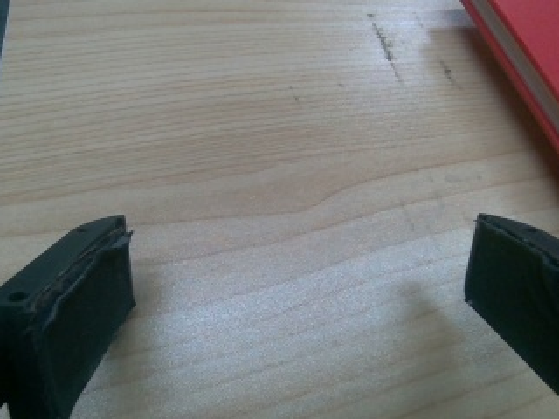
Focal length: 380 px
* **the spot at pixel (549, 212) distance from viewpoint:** 0.126 m
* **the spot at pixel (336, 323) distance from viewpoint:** 0.103 m
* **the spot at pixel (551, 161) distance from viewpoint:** 0.136 m
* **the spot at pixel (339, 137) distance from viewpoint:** 0.133 m
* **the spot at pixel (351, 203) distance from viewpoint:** 0.121 m
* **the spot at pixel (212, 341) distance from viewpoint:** 0.098 m
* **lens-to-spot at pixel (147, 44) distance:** 0.147 m
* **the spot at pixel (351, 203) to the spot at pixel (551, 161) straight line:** 0.075 m
